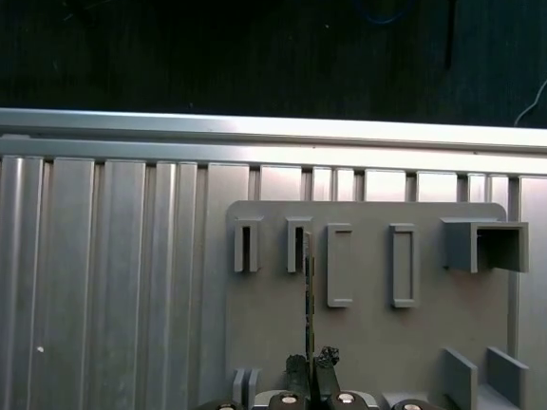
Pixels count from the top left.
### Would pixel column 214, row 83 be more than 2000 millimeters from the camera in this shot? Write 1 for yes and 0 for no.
0

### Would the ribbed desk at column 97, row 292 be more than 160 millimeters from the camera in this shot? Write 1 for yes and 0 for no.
1

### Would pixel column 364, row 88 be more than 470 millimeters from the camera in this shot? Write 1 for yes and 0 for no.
1

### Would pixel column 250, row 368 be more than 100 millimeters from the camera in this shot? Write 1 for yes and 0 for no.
1

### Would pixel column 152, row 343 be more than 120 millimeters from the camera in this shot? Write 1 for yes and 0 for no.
1

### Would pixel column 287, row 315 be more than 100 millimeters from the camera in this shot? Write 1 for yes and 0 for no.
1

